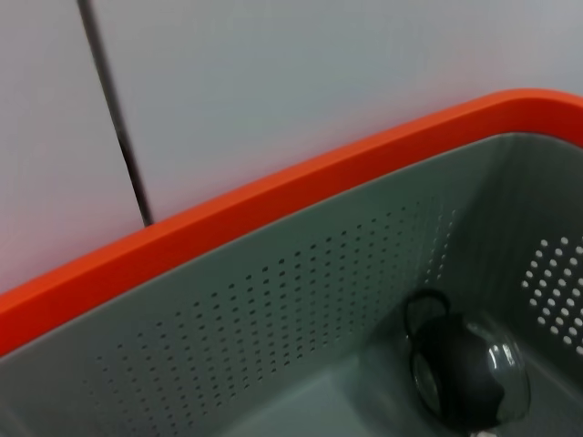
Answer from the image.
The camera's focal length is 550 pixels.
Q: Which sits in front relative to the camera, pixel (342, 393) or pixel (504, 25)?
A: pixel (504, 25)
Q: How far does the camera sit from pixel (566, 288)? Answer in cm. Digits only.
A: 35.6
Q: camera distance: pixel (469, 111) less than pixel (516, 292)?
A: yep
Q: How long would a straight line from pixel (362, 256) to pixel (342, 393) be? Answer in cm. Digits only.
A: 12.1
